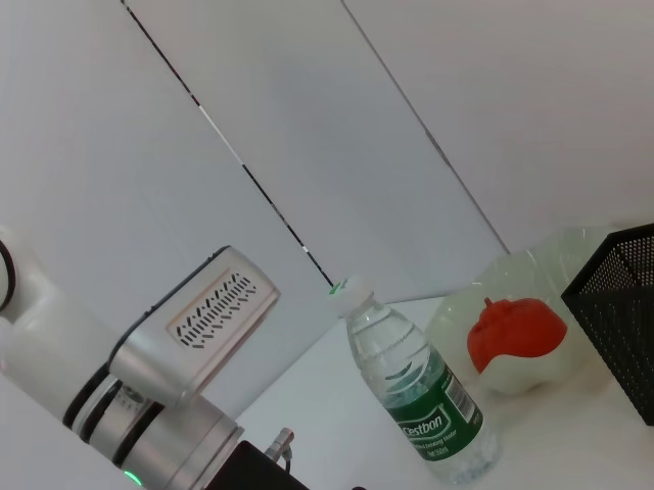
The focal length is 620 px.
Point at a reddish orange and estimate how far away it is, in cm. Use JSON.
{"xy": [516, 331], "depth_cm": 52.3}
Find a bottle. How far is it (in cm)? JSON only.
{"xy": [414, 392], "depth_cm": 45.5}
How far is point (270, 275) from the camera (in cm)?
100.6
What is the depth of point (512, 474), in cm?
45.1
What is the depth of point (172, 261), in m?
0.940
